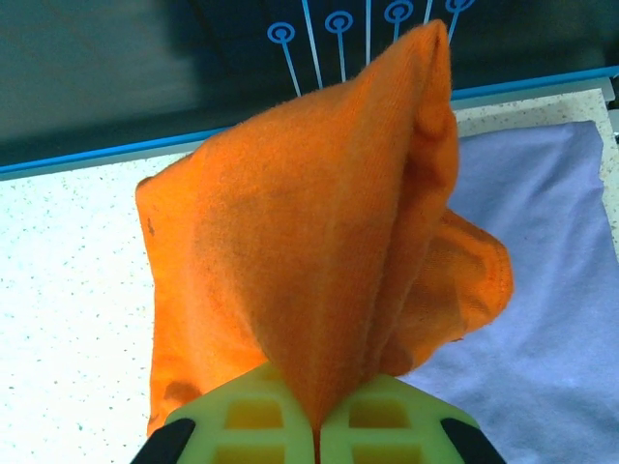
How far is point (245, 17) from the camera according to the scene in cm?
22.2

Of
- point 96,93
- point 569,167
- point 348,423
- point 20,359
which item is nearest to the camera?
point 348,423

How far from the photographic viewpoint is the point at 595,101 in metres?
0.286

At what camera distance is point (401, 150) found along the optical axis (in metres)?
0.071

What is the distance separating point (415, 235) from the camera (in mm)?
82

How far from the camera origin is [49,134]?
32.2 centimetres

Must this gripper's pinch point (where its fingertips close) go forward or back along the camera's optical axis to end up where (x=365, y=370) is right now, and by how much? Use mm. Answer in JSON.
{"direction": "back", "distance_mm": 18}

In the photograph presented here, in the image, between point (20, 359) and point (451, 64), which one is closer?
point (451, 64)

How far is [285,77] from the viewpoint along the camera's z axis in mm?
281

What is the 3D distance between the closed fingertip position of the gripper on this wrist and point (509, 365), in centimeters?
19.9

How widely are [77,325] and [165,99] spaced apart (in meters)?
0.197

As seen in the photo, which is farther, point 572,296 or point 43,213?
point 43,213

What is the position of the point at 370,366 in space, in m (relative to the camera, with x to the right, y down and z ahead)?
(0.012, 0.027, 0.077)

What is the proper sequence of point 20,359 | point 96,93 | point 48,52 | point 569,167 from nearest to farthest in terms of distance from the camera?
point 48,52
point 569,167
point 96,93
point 20,359

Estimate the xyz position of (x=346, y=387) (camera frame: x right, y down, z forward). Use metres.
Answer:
(0.007, 0.029, 0.072)

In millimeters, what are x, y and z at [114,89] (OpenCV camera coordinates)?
(-143, -107, 274)

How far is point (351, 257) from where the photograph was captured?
2.81 inches

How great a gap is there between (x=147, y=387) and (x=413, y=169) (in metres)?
0.287

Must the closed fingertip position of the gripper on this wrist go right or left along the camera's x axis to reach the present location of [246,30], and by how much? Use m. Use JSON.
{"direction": "left", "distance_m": 0.041}

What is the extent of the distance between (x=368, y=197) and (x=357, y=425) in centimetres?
4.3

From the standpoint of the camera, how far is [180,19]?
0.219m

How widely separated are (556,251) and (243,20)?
247mm

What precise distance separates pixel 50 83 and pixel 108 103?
0.127ft

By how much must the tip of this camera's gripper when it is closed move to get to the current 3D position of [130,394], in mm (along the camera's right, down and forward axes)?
(-142, 89, 198)

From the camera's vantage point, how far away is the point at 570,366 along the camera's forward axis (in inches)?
9.29

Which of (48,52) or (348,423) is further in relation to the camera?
(48,52)

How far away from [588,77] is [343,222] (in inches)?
13.15
